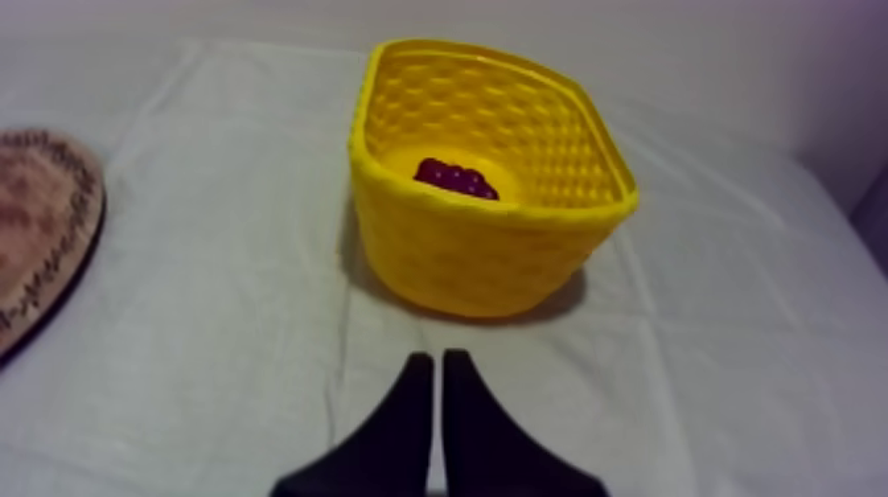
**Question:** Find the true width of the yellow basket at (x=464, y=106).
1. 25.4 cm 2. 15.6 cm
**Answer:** 2

